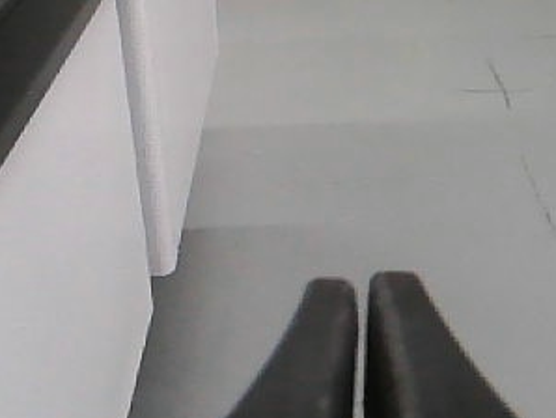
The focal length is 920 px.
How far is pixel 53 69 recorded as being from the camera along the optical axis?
67.6 centimetres

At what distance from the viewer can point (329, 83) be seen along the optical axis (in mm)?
2544

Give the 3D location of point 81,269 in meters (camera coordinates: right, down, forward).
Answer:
(-0.163, 0.049, 0.800)

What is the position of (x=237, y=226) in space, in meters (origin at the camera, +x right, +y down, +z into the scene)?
(-0.081, 0.035, 1.924)

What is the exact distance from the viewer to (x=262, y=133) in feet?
7.523

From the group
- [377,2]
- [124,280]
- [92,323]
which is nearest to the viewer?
[92,323]

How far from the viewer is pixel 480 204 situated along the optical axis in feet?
6.383

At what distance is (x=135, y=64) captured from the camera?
1025 millimetres

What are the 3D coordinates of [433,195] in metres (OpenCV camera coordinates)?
(0.337, -0.029, 1.986)

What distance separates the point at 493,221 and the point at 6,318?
141.8 centimetres

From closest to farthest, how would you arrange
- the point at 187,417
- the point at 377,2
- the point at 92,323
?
1. the point at 92,323
2. the point at 187,417
3. the point at 377,2

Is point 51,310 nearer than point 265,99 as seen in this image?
Yes

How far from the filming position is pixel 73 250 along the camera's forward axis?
2.553 ft

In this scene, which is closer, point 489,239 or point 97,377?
point 97,377

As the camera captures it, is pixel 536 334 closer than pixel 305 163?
Yes

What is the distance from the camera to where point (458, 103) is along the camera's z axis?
7.819 ft

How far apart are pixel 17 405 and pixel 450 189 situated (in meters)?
1.482

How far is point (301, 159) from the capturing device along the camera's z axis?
216.4 cm

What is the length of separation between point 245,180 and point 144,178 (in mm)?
981

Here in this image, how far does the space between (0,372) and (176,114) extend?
0.683 metres

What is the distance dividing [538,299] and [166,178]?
0.807m

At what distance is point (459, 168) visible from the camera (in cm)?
208.0

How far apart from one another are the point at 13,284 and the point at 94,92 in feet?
0.874
